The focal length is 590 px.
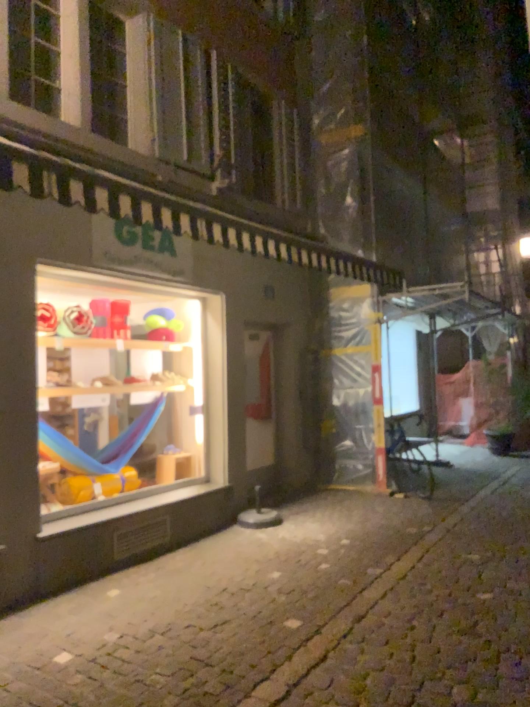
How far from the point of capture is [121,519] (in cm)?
484

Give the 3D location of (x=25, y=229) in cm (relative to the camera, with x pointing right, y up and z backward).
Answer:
(-175, 85, -435)

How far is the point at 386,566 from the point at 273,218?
2.90 meters

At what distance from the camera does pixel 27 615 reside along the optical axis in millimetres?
3883

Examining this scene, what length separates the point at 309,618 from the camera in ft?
12.5

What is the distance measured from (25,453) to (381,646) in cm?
269

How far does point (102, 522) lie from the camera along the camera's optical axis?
4.70 m

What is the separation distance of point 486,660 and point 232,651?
4.58 ft

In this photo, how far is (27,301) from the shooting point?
430 centimetres

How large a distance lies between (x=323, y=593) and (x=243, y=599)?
566 millimetres

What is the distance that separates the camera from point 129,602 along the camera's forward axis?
4.08 metres

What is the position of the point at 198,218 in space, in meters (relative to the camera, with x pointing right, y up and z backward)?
(-0.44, 0.86, -4.01)

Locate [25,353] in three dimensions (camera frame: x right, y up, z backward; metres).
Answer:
(-1.72, -0.06, -4.28)

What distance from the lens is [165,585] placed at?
172 inches

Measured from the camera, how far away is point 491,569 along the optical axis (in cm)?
449

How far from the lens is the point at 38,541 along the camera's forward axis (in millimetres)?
4238
